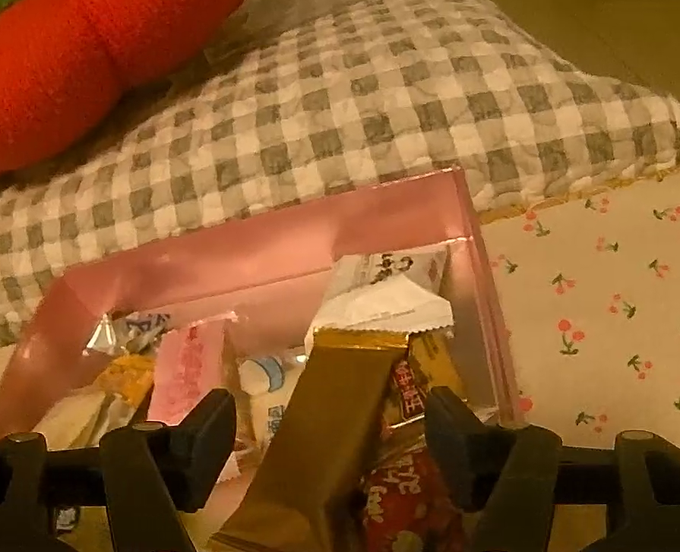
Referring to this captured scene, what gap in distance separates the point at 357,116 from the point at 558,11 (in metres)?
1.369

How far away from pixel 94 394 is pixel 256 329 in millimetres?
93

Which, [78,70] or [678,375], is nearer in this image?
[678,375]

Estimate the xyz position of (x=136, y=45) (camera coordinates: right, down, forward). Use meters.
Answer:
(-0.139, -0.156, 0.346)

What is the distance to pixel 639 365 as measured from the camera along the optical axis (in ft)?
0.683

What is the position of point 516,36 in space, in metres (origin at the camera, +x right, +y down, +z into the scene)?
(0.119, -0.160, 0.344)

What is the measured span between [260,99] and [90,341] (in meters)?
0.191

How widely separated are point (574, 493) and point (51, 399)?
0.981 feet

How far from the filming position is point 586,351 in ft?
0.734

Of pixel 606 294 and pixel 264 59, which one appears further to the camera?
pixel 264 59

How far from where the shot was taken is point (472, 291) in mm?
269

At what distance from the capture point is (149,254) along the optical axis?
12.59 inches

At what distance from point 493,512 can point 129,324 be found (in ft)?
0.896

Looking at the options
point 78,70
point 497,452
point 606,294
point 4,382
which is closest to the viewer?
point 497,452

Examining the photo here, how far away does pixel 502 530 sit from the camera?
0.065 m

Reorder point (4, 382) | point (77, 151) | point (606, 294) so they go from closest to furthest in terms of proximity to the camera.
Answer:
point (606, 294), point (4, 382), point (77, 151)

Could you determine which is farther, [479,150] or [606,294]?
[479,150]

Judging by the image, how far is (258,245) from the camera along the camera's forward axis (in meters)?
0.312

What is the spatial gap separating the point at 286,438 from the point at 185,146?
219 millimetres

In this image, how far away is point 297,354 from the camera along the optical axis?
256 mm

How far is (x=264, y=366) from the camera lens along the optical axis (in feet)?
0.797

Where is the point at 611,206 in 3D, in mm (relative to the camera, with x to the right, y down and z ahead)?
(146, -37, 280)

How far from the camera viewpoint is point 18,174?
16.10 inches
